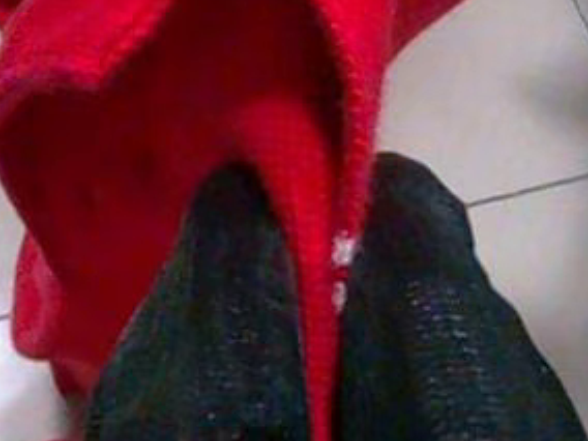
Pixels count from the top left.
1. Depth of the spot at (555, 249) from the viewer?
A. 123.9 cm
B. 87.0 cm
B.
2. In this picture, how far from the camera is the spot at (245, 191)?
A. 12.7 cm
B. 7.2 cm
B.
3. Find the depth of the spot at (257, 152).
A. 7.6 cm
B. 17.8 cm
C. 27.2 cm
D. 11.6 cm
A.
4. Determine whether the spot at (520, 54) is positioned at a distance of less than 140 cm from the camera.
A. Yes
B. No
A.
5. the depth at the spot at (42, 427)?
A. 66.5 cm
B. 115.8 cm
A.
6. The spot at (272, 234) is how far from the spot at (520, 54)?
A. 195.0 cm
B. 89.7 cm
B.
